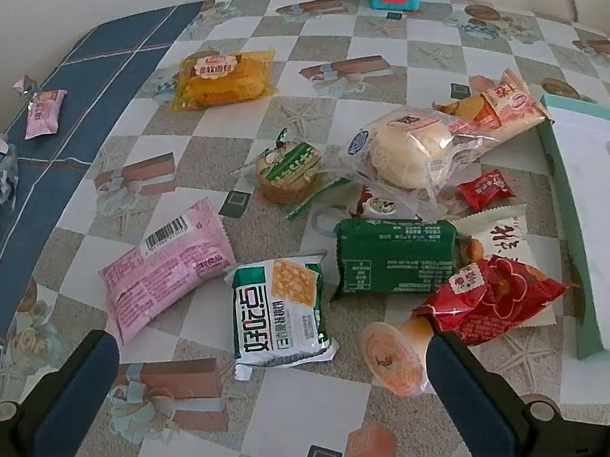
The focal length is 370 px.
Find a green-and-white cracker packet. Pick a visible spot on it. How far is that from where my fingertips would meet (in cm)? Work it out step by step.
Where the fingertips would meet: at (269, 324), depth ≈ 13.1 cm
Green-and-white cracker packet: at (276, 294), depth ≈ 21.6 cm
Forward = object depth - fingertip depth = 21.6 - 13.1 = 8.5 cm
Right of the fingertips ≈ 0.4 cm
Down from the fingertips ≈ 0.4 cm
Straight-line distance = √(forward² + right² + down²) = √(8.5² + 0.4² + 0.4²) = 8.5 cm
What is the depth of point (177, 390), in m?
0.22
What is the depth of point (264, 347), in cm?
20.1
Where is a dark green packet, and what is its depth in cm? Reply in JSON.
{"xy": [382, 256], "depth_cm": 20.8}
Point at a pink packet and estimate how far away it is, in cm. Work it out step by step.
Location: (187, 251)
Edges: (141, 241), (181, 297)
Apparent size = √((181 - 141)² + (297 - 241)²) = 69 px
Actual size ≈ 4.8 cm
Depth = focal length · actual size / apparent size = 370 · 4.8 / 69 = 25.7 cm
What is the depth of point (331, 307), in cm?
23.3
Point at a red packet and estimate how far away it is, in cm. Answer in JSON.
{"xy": [494, 294], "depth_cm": 15.2}
